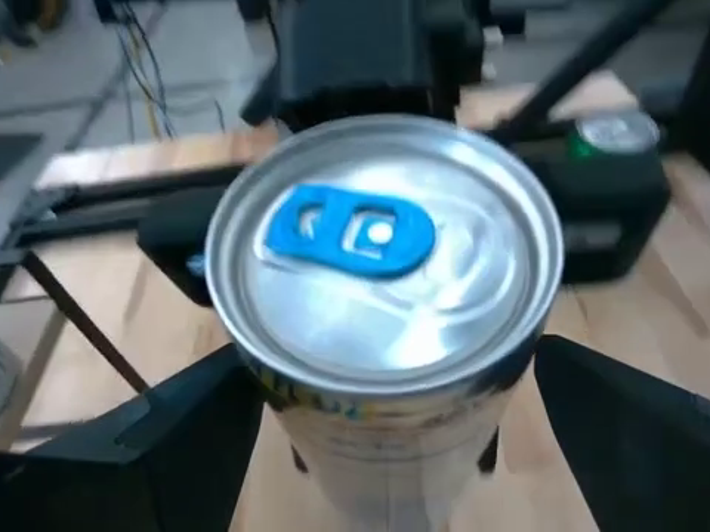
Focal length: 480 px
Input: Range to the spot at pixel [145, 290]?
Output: 461 mm
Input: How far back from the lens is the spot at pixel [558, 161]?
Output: 156 mm
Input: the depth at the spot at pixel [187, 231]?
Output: 170 mm
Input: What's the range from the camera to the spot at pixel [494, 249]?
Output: 73 mm
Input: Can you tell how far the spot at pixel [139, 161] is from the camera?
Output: 597 mm
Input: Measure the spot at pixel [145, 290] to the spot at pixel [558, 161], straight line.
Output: 410 mm
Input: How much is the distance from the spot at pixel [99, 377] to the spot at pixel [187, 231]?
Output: 294 mm
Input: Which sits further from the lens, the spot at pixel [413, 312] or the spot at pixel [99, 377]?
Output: the spot at pixel [99, 377]
